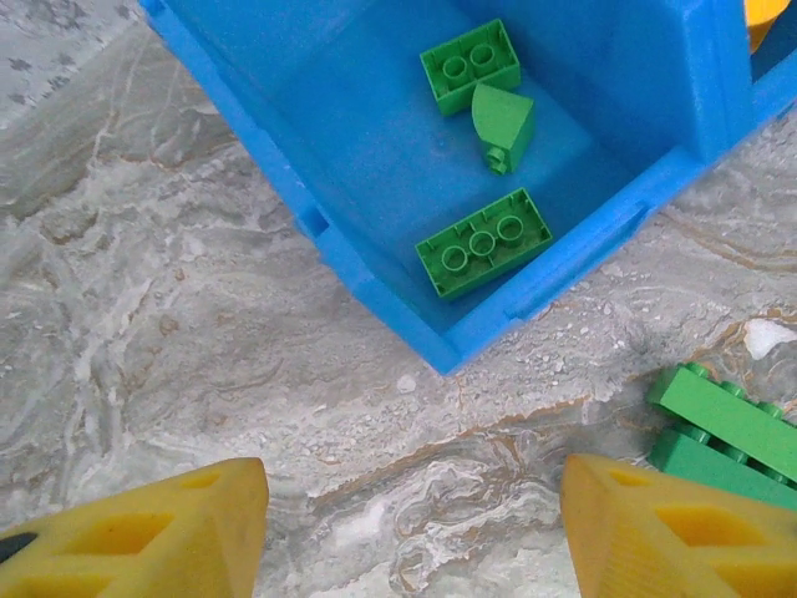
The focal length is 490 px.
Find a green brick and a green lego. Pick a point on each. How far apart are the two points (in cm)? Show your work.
Green brick: pixel (499, 237), depth ≈ 24.8 cm
Green lego: pixel (480, 56), depth ≈ 27.2 cm
Offset in the image plane ≈ 10.5 cm
Depth offset = 27.2 − 24.8 = 2.4 cm
Total distance = √(offset in the image plane² + depth offset²) = √(10.5² + 2.4²) = 10.8 cm
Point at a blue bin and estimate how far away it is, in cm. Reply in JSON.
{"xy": [645, 87], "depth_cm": 19.5}
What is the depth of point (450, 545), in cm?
25.5
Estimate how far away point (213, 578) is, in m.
0.070
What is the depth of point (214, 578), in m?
0.071
